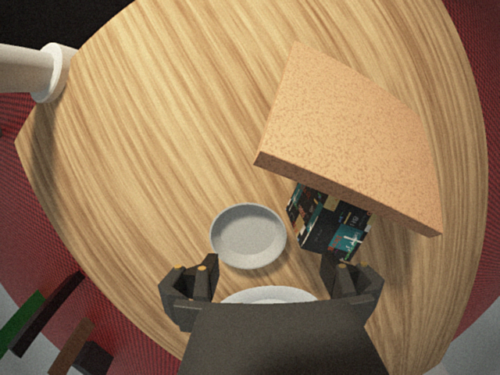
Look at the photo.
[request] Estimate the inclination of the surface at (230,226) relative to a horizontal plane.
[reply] About 0 degrees.
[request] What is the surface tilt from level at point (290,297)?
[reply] About 17 degrees.
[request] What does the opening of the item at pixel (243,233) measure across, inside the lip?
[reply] About 8.4 centimeters.
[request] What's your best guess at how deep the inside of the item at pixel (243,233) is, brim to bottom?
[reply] About 1.5 centimeters.
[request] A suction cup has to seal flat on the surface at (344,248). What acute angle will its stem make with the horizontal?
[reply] About 90 degrees.
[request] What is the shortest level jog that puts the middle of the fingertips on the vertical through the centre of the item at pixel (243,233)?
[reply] About 3.5 centimeters.
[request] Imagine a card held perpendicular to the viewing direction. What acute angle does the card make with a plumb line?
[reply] About 73 degrees.
